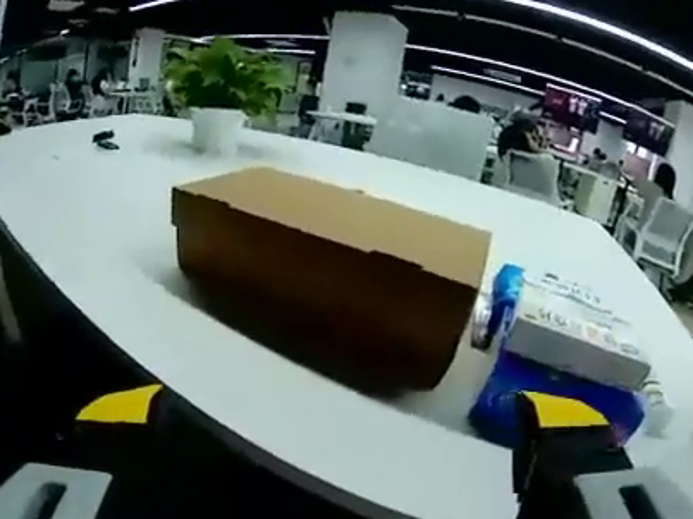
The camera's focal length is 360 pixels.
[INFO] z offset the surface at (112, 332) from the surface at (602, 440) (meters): 0.182
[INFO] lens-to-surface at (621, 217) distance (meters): 2.548
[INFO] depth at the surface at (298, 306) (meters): 0.301
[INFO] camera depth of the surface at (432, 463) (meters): 0.210
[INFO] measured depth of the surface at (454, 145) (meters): 1.268
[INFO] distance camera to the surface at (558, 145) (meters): 2.937
